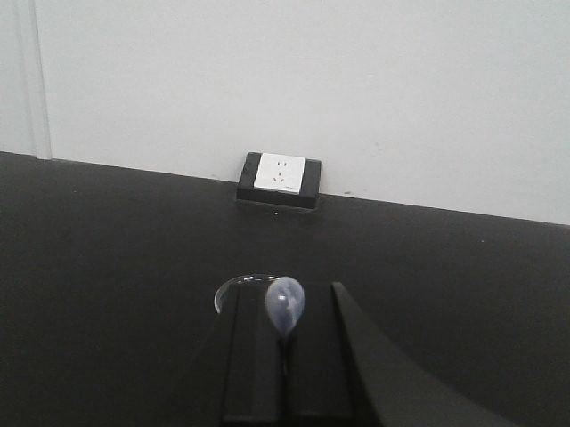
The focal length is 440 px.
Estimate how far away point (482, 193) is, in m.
0.813
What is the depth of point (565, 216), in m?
0.805
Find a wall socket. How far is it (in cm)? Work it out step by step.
Location: (280, 173)
Endpoints: (257, 170), (302, 176)
Apparent size = √((302 − 257)² + (176 − 170)²) = 45 px
Real size ≈ 8.4 cm
Depth = focal length × real size / apparent size = 440 × 8.4 / 45 = 82.1 cm
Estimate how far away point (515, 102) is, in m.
0.748
